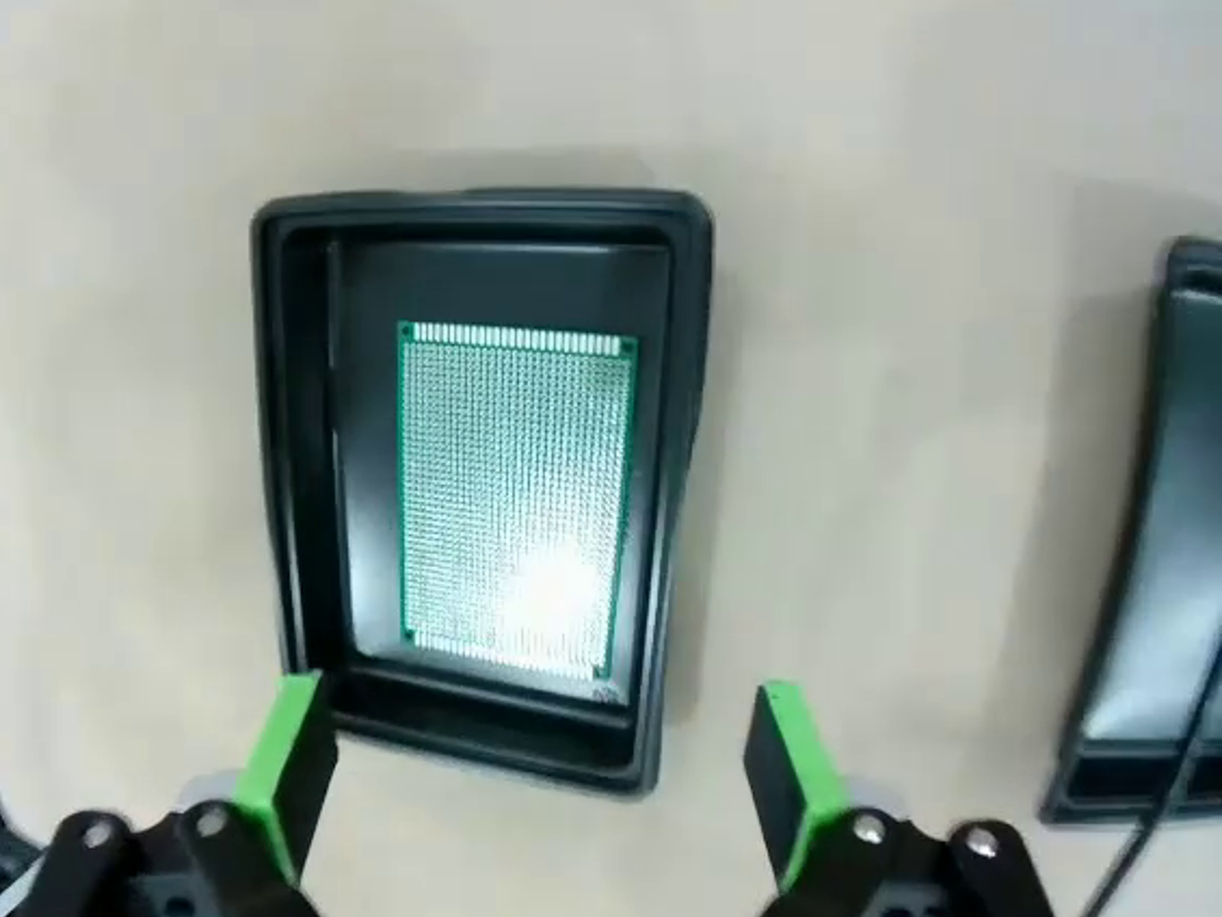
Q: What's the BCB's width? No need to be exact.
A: 80 mm.
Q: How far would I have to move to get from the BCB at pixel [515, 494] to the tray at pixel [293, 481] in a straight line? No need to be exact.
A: 74 mm.
